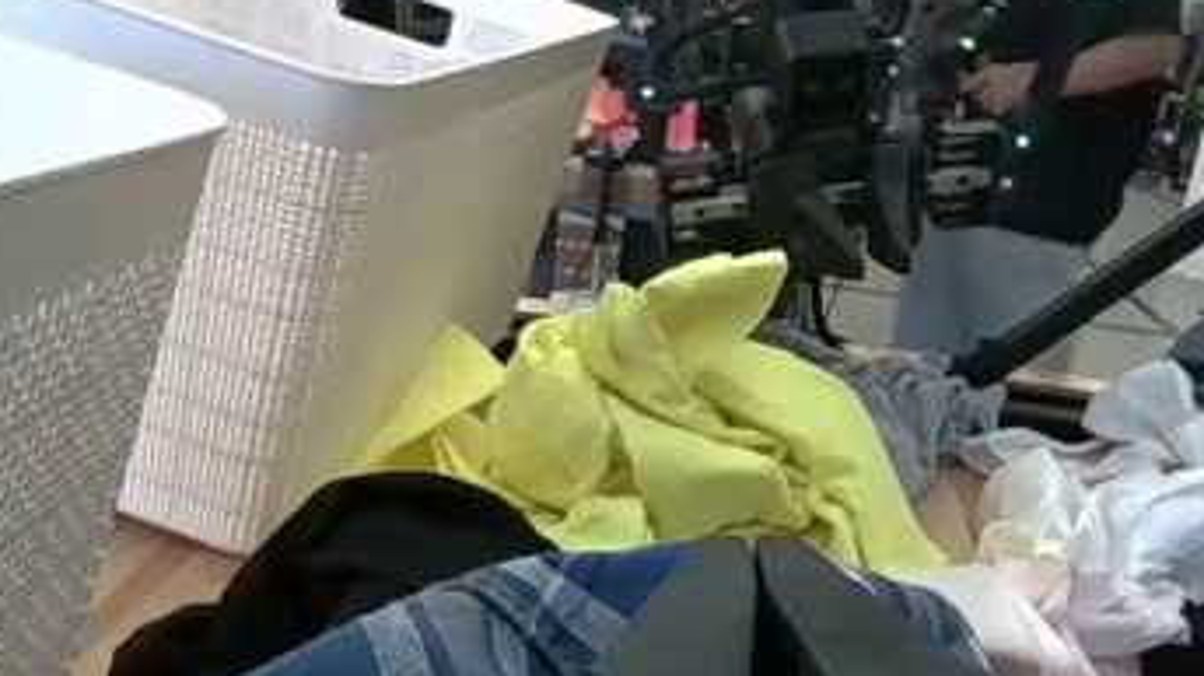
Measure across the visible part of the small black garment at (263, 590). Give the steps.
Physical size ≈ 14.0 cm
Opposite edges: (115, 652), (493, 495)
Apparent size = √((493 − 115)² + (652 − 495)²) = 409 px
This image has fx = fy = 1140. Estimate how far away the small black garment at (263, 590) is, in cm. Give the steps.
Depth = focal length × physical size ÷ apparent size = 1140 × 14.0 ÷ 409 = 39.0 cm
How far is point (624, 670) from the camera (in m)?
0.075
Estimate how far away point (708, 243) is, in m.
0.605
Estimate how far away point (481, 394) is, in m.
0.539
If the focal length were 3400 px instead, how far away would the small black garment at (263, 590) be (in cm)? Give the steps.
Depth = focal length × physical size ÷ apparent size = 3400 × 14.0 ÷ 409 = 116.4 cm
